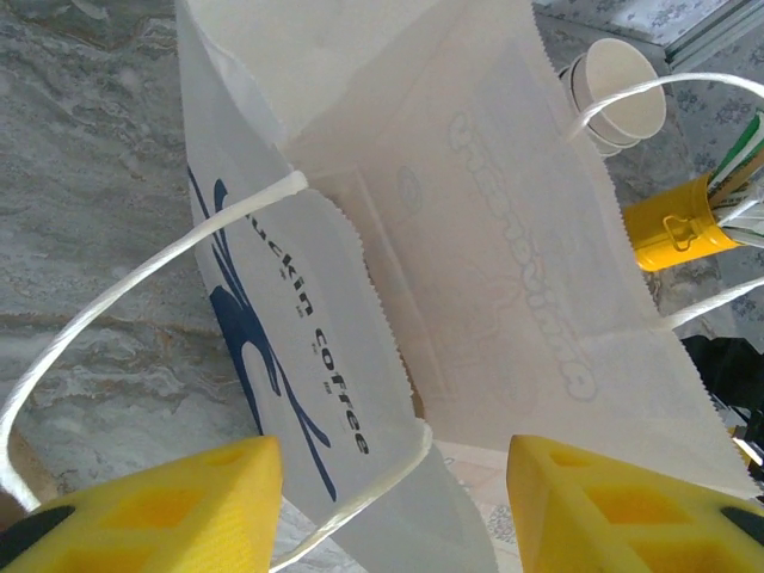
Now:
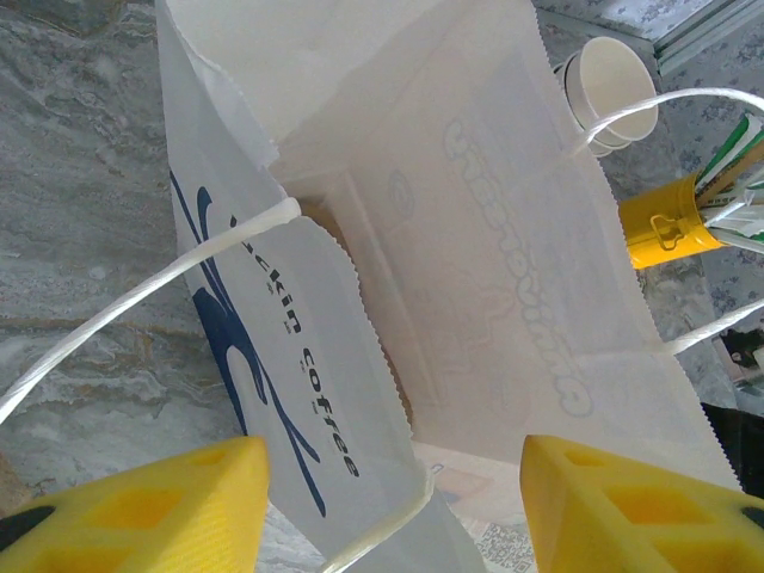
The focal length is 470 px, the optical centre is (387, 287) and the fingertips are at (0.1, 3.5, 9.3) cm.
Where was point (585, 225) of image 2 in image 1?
[583, 207]
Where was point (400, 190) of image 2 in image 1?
[408, 185]
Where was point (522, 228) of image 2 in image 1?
[524, 215]
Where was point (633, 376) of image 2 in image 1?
[634, 355]
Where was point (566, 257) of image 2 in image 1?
[567, 241]
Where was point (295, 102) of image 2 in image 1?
[306, 100]
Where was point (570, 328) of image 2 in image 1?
[572, 311]
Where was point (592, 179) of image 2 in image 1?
[590, 162]
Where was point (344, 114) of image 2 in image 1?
[353, 112]
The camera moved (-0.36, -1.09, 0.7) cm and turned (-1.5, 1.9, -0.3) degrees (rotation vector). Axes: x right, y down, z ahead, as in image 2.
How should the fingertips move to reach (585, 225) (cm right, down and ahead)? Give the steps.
In image 1: (583, 207)
Lens distortion: small
With the camera's turn undone = (583, 207) rotated by (1.5, -1.9, 0.3) degrees = (566, 196)
Disparity in y = 196 - 225 = -29 px
Pixels from centre = 196 - 287 = -91 px
Depth = (focal length * move down - pixels from centre * move ahead) / disparity = (470 * (-1.09) - (-91) * 0.7) / (-29) = (-512.3 - (-63.7)) / (-29) = -448.6 / (-29) = 15.5 cm
Right of the camera = (x - centre x) * depth / focal length = (585 - 387) * 15.5 / 470 = 6.5 cm
Down from the camera = (y - centre y) * depth / focal length = (225 - 287) * 15.5 / 470 = -2.0 cm
From the fingertips = (right, down, depth) - fingertips = (6.5, -2.0, 15.5) - (0.1, 3.5, 9.3) = (6.4, -5.5, 6.2) cm
Between the fingers? no
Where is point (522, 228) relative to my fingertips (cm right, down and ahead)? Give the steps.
In image 1: (524, 215)
Lens distortion: small
With the camera's turn undone = (524, 215) rotated by (1.5, -1.9, 0.3) degrees = (508, 204)
Disparity in y = 204 - 228 = -24 px
Pixels from centre = 204 - 287 = -83 px
Depth = (focal length * move down - pixels from centre * move ahead) / disparity = (470 * (-1.09) - (-83) * 0.7) / (-24) = (-512.3 - (-58.1)) / (-24) = -454.2 / (-24) = 18.9 cm
Right of the camera = (x - centre x) * depth / focal length = (522 - 387) * 18.9 / 470 = 5.4 cm
Down from the camera = (y - centre y) * depth / focal length = (228 - 287) * 18.9 / 470 = -2.4 cm
From the fingertips = (right, down, depth) - fingertips = (5.4, -2.4, 18.9) - (0.1, 3.5, 9.3) = (5.3, -5.9, 9.6) cm
Between the fingers? no
